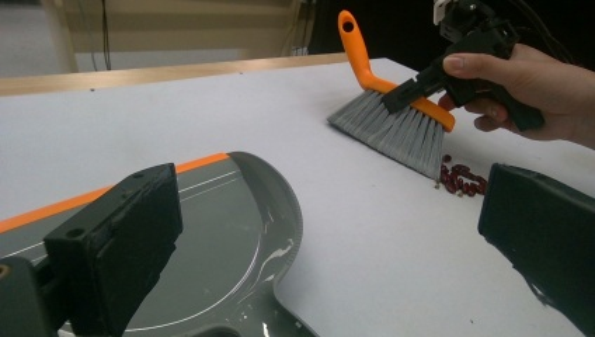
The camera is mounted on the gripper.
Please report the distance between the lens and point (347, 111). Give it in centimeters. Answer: 36.8
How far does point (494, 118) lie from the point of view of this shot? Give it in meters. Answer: 0.320
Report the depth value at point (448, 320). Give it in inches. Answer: 7.4
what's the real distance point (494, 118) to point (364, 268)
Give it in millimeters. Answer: 232
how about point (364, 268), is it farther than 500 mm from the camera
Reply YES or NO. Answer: NO
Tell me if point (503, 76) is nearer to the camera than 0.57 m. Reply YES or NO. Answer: YES
